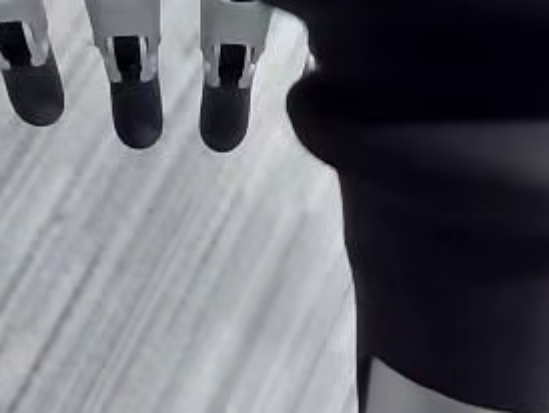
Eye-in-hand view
In this picture, how far from the camera is the spot at (453, 329)? Use cm.
5.7 cm
How far is the spot at (127, 237) from where the picture was taken? Use cm.
64.3 cm
Tell me: the spot at (369, 355) or the spot at (169, 125), which is nearer the camera?
the spot at (369, 355)
